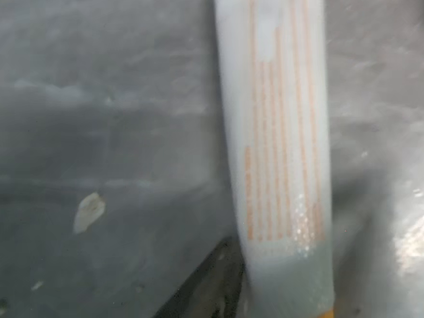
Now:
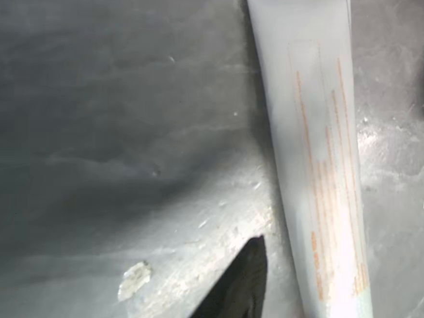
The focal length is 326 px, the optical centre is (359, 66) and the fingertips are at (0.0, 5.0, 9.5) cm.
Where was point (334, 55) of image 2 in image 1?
out of view
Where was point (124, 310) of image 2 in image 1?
[79, 243]
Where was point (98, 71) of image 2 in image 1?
[60, 4]
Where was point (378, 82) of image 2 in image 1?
out of view
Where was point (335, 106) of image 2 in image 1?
[291, 8]
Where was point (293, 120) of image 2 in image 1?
[239, 18]
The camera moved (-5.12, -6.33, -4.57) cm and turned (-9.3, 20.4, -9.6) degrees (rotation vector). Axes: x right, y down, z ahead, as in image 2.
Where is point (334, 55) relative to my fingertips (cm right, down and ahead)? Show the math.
Match in image 1: out of view, so can't triangulate
Depth by eye ≈ 15.6 cm
Right of the camera = (x − centre x) × depth ÷ focal length = (334 − 359) × 15.6 ÷ 326 = -1.2 cm
Down from the camera = (y − centre y) × depth ÷ focal length = (55 − 66) × 15.6 ÷ 326 = -0.5 cm
From the fingertips = (right, down, depth) − fingertips = (-1.2, -0.5, 15.6) − (0.0, 5.0, 9.5) = (-1.2, -5.5, 6.1) cm
Is that point where the fingertips would close? no
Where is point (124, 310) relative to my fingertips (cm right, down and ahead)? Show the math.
Match in image 1: (79, 243)
Lens distortion: small
Corrected for the turn = (79, 243) rotated by (9.3, -20.4, 9.6) degrees = (-225, 174)
Disparity in x = -225 − 124 = -349 px
Pixels from centre = -225 − 359 = -584 px
Depth = (focal length × move right − pixels from centre × move ahead) ÷ disparity = (326 × (-5.12) − (-584) × (-4.57)) ÷ (-349) = (-1669.12 − 2668.88) ÷ (-349) = -4338 ÷ (-349) = 12.4 cm
Right of the camera ≈ -9.0 cm
Down from the camera ≈ 8.7 cm
From the fingertips = (right, down, depth) − fingertips = (-9.0, 8.7, 12.4) − (0.0, 5.0, 9.5) = (-9.0, 3.7, 2.9) cm
Is that point where the fingertips would close? no
